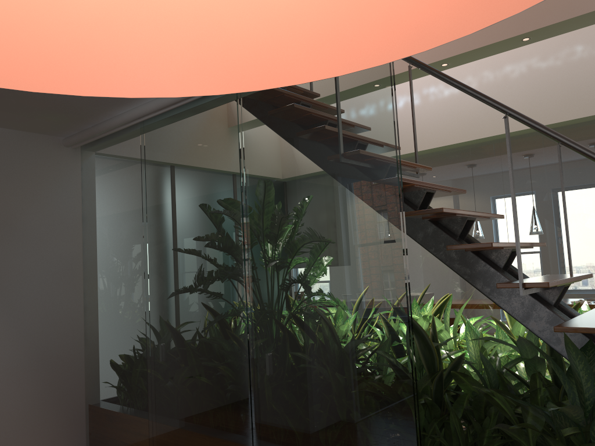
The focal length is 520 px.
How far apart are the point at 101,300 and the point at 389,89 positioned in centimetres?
257

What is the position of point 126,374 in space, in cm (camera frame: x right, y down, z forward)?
(-113, 101, 341)

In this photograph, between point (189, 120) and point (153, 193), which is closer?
point (189, 120)

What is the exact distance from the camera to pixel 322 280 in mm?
2327

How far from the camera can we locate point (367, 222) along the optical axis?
7.16 ft

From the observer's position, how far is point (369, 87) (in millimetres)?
2194

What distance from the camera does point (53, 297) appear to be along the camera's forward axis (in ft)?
12.0

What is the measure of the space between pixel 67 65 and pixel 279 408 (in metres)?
2.42

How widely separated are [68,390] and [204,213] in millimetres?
1844

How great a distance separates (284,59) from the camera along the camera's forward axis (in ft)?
0.91

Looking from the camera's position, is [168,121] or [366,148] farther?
[168,121]

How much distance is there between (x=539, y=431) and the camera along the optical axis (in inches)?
71.5

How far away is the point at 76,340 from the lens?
148 inches

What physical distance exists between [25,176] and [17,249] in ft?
1.68

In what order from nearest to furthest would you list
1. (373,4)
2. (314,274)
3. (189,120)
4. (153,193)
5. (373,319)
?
(373,4), (373,319), (314,274), (189,120), (153,193)

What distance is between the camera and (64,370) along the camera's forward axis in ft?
12.0

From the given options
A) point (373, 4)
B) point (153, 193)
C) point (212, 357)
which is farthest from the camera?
point (153, 193)

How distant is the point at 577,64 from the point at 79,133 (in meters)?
3.64

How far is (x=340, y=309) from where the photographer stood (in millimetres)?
2260

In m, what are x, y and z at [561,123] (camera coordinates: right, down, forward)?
(2.00, -0.75, 3.90)

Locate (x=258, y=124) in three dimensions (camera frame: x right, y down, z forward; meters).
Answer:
(-0.20, -0.50, 2.62)

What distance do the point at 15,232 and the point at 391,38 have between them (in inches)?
149

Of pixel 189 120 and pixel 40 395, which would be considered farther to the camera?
pixel 40 395
